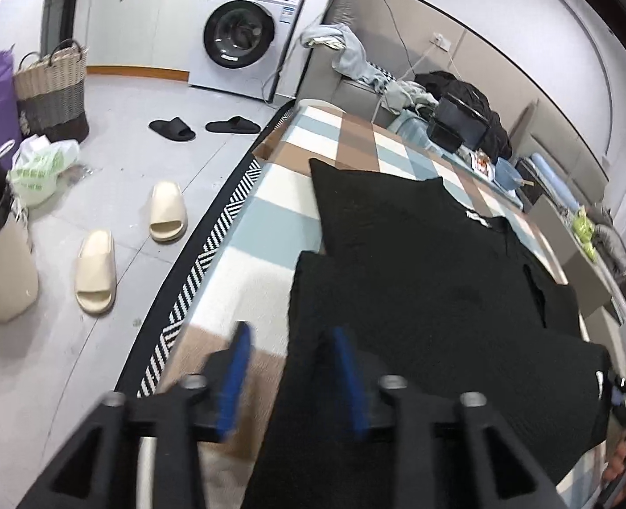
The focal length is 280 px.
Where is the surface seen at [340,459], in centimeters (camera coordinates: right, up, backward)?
(1.7, -10.5, -11.2)

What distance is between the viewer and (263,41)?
1489 millimetres

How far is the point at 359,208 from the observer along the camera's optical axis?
264mm

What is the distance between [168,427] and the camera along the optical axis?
5.2 centimetres

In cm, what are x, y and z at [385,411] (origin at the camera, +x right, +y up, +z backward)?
(2.2, -4.4, -6.7)

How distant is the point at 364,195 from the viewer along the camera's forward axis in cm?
28.6

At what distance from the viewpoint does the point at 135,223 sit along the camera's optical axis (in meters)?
0.827

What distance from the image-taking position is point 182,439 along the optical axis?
0.049 metres

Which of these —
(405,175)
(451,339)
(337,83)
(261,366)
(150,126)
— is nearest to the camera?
(261,366)

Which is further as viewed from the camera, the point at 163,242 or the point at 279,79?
the point at 279,79

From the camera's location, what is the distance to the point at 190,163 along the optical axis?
1.141 m

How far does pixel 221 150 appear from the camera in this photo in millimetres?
1283

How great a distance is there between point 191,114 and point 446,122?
1.513 metres

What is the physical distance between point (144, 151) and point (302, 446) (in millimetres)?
1428

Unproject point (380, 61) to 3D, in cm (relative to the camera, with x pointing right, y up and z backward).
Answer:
(64.4, 173.1, -197.5)

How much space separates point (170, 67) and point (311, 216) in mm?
2549

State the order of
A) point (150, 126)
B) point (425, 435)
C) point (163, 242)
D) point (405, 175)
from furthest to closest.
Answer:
point (150, 126) > point (163, 242) > point (405, 175) > point (425, 435)

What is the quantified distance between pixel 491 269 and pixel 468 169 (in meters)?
0.933

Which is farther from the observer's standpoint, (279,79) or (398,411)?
(279,79)

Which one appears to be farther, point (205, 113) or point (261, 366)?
point (205, 113)

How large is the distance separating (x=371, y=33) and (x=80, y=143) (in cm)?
241.9

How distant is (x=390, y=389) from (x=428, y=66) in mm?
2953

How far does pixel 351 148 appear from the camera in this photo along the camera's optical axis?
1.363ft
